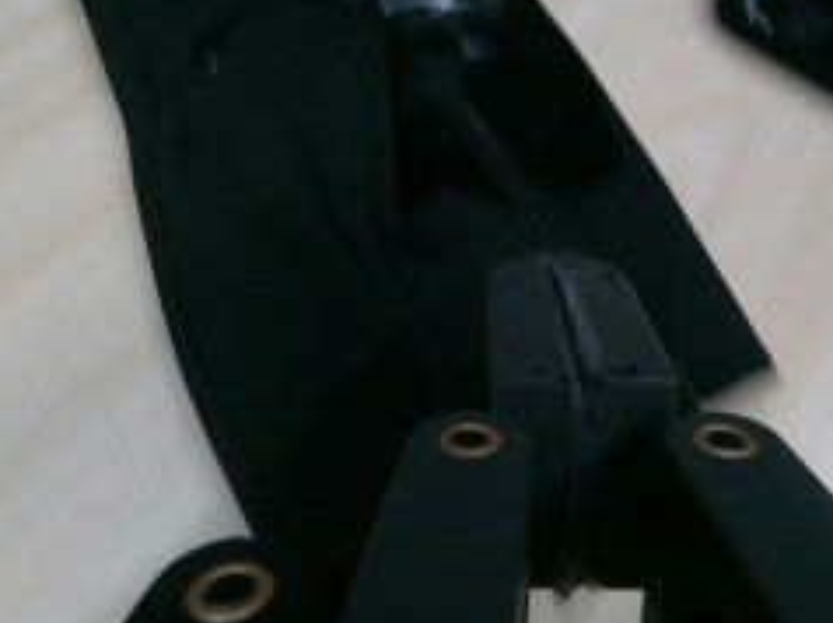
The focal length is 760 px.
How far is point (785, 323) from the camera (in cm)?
15.4
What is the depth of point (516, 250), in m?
0.14
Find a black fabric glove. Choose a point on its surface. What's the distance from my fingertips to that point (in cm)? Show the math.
Where the fingertips would meet: pixel (548, 320), depth ≈ 11.4 cm
Black fabric glove: pixel (383, 141), depth ≈ 15.4 cm
Ahead = object depth - fingertip depth = 15.4 - 11.4 = 4.0 cm
Right of the fingertips ≈ -3.0 cm
Down from the fingertips ≈ -3.4 cm
Distance = √(ahead² + right² + down²) = √(4.0² + (-3.0)² + (-3.4)²) = 6.0 cm
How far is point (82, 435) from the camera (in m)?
0.13
